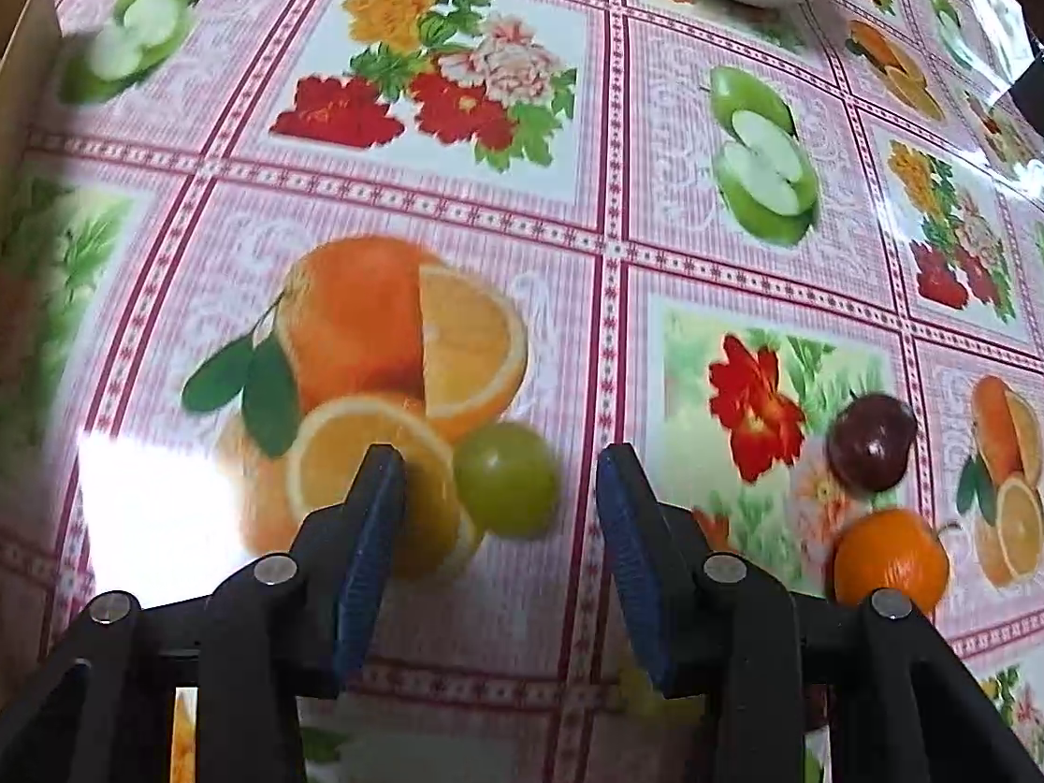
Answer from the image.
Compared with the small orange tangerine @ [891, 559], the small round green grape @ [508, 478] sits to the left in the photo.
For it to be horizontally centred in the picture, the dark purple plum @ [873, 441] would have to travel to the left.
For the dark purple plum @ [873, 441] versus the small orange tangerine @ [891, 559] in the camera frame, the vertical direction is up.
